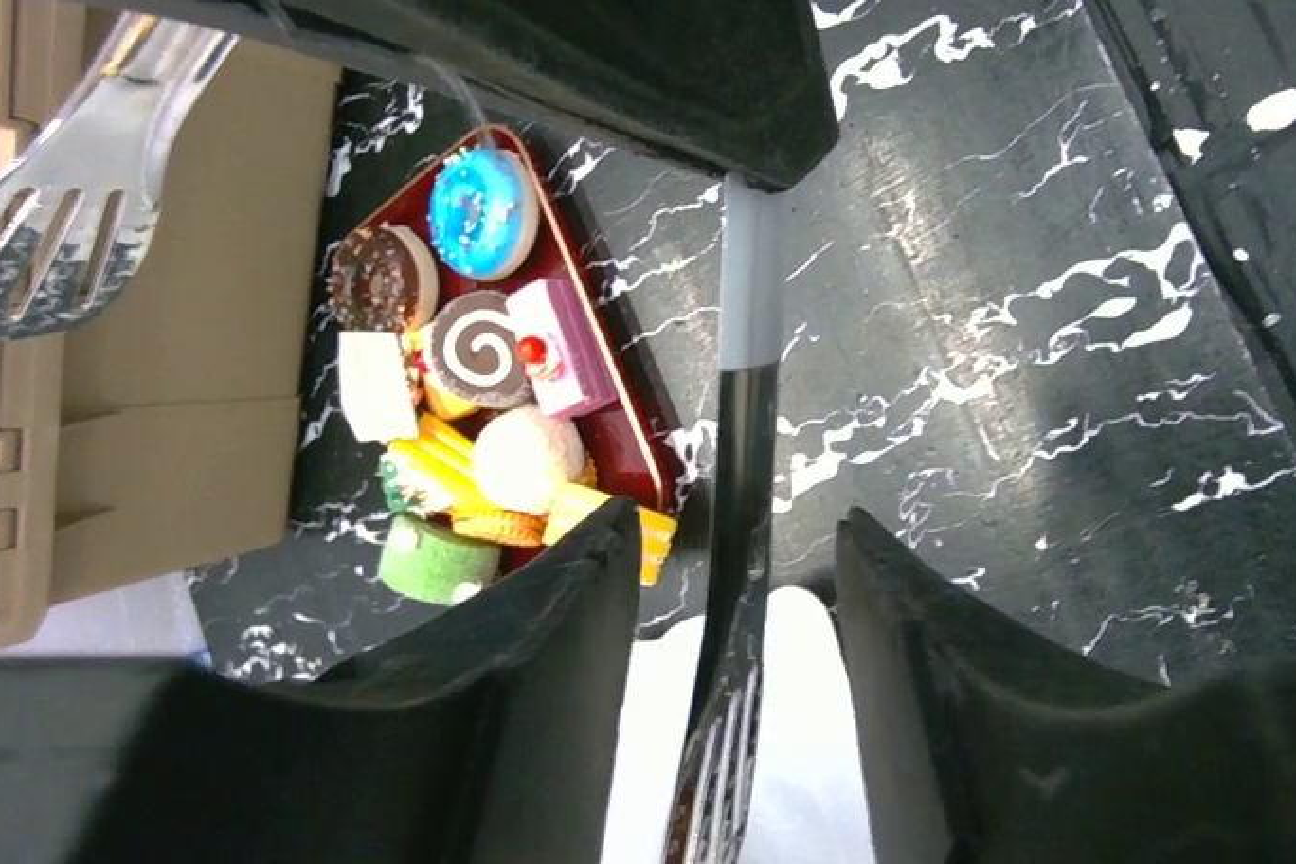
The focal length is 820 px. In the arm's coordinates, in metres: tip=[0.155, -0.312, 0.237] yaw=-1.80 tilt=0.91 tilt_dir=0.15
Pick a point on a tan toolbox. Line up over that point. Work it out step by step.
Tan toolbox: pixel (127, 417)
Going straight down, the gripper lands at: (966, 432)
Offset right in the picture ≈ -0.419 m
Offset up in the picture ≈ 0.002 m
Picture right, in the arm's axes = (cos(yaw), sin(yaw)) = (cos(-1.80), sin(-1.80)) = (-0.227, -0.974)
Picture up, in the arm's axes = (-sin(yaw), cos(yaw)) = (0.974, -0.227)
Move = offset right × picture right + offset up × picture up = -0.419 × (-0.227, -0.974) + 0.002 × (0.974, -0.227) = (0.097, 0.408) m
Target = tip + move = (0.155, -0.312) + (0.097, 0.408) = (0.252, 0.096) m
Distance to move = √(0.097² + 0.408²) = 0.419 m
Lined up before moving (within 0.02 m)? 0.419 ≥ 0.02, so no
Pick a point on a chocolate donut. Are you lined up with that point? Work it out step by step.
Chocolate donut: pixel (474, 366)
Going straight down, the gripper lands at: (966, 432)
Offset right in the picture ≈ -0.238 m
Offset up in the picture ≈ 0.028 m
Picture right, in the arm's axes = (cos(yaw), sin(yaw)) = (cos(-1.80), sin(-1.80)) = (-0.227, -0.974)
Picture up, in the arm's axes = (-sin(yaw), cos(yaw)) = (0.974, -0.227)
Move = offset right × picture right + offset up × picture up = -0.238 × (-0.227, -0.974) + 0.028 × (0.974, -0.227) = (0.081, 0.225) m
Target = tip + move = (0.155, -0.312) + (0.081, 0.225) = (0.236, -0.087) m
Distance to move = √(0.081² + 0.225²) = 0.239 m
Lined up (within 0.02 m)? 0.239 ≥ 0.02, so no
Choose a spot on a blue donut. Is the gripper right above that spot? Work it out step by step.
Blue donut: pixel (486, 199)
Going straight down, the gripper lands at: (966, 432)
Offset right in the picture ≈ -0.236 m
Offset up in the picture ≈ 0.113 m
Picture right, in the arm's axes = (cos(yaw), sin(yaw)) = (cos(-1.80), sin(-1.80)) = (-0.227, -0.974)
Picture up, in the arm's axes = (-sin(yaw), cos(yaw)) = (0.974, -0.227)
Move = offset right × picture right + offset up × picture up = -0.236 × (-0.227, -0.974) + 0.113 × (0.974, -0.227) = (0.164, 0.204) m
Target = tip + move = (0.155, -0.312) + (0.164, 0.204) = (0.319, -0.108) m
Distance to move = √(0.164² + 0.204²) = 0.262 m
Lined up (within 0.02 m)? 0.262 ≥ 0.02, so no
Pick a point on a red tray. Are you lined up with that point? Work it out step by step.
Red tray: pixel (612, 429)
Going straight down, the gripper lands at: (966, 432)
Offset right in the picture ≈ -0.181 m
Offset up in the picture ≈ -0.004 m
Picture right, in the arm's axes = (cos(yaw), sin(yaw)) = (cos(-1.80), sin(-1.80)) = (-0.227, -0.974)
Picture up, in the arm's axes = (-sin(yaw), cos(yaw)) = (0.974, -0.227)
Move = offset right × picture right + offset up × picture up = -0.181 × (-0.227, -0.974) + (-0.004) × (0.974, -0.227) = (0.037, 0.177) m
Target = tip + move = (0.155, -0.312) + (0.037, 0.177) = (0.192, -0.135) m
Distance to move = √(0.037² + 0.177²) = 0.181 m
Lined up (within 0.02 m)? 0.181 ≥ 0.02, so no
